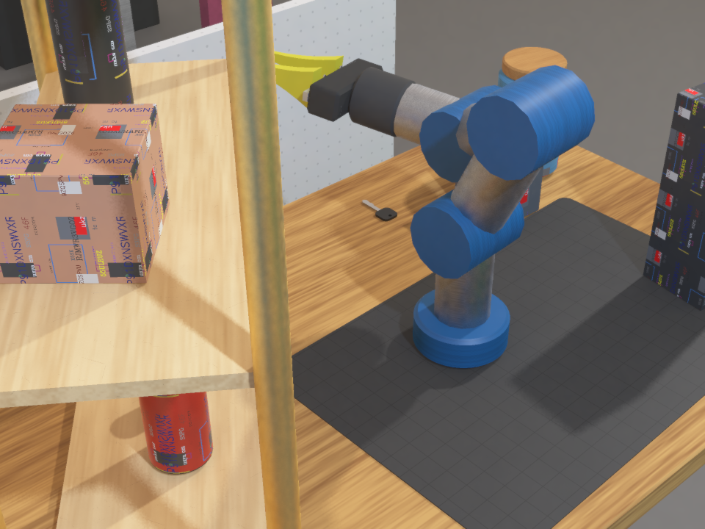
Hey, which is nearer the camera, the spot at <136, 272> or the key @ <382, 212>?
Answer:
The spot at <136, 272>.
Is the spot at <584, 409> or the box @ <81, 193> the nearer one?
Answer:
The box @ <81, 193>.
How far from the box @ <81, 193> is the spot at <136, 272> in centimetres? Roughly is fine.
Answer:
6 centimeters.
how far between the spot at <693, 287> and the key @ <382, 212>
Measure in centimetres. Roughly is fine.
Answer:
35 centimeters.
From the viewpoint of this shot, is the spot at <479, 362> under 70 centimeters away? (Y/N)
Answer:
N.
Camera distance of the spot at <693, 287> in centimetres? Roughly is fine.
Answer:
102 centimeters.
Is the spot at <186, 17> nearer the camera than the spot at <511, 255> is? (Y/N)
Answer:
N.
